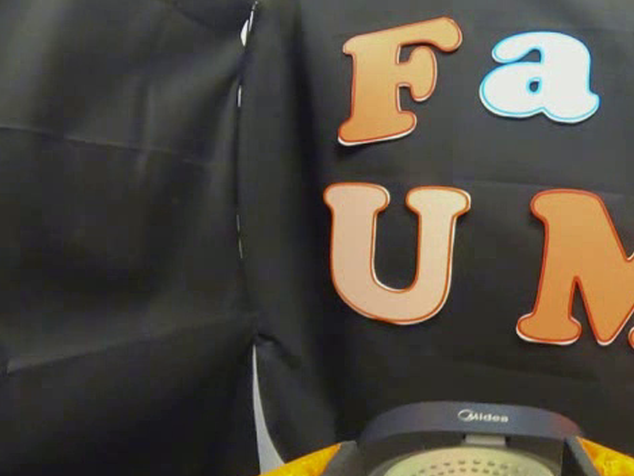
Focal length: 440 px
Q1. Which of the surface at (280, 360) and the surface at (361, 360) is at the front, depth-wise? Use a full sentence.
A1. Measured from the camera, the closer of the surface at (280, 360) and the surface at (361, 360) is the surface at (361, 360).

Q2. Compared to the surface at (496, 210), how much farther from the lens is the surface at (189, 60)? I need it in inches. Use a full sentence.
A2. Along the optical axis, the surface at (189, 60) is offset behind the surface at (496, 210) by 8.2 inches.

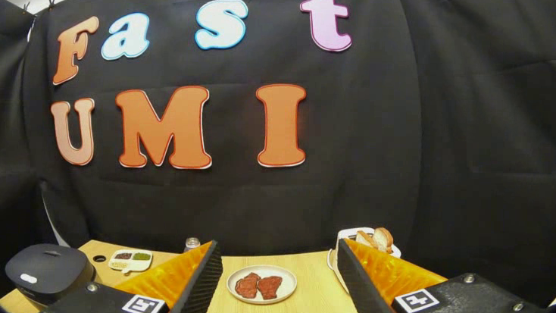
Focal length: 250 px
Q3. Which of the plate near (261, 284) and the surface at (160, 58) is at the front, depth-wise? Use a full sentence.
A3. Measured from the camera, the closer of the plate near (261, 284) and the surface at (160, 58) is the plate near (261, 284).

